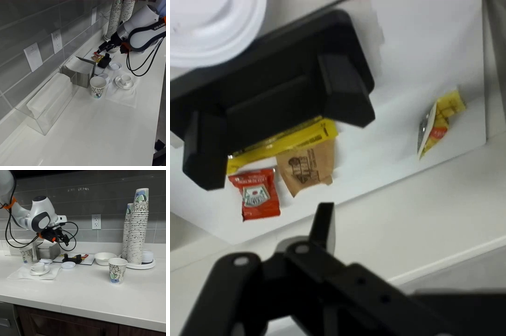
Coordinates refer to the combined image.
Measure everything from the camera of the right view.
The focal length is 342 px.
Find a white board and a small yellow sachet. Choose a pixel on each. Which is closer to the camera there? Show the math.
White board: at (408, 56), depth ≈ 24.3 cm
Small yellow sachet: at (448, 112), depth ≈ 27.9 cm
Comparison: 24.3 < 27.9
Closer to the camera: white board
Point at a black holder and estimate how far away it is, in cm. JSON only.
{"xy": [269, 89], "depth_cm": 21.9}
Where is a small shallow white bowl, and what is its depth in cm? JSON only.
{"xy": [198, 53], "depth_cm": 19.6}
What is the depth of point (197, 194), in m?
0.30
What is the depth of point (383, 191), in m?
0.36
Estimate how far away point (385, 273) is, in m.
0.32
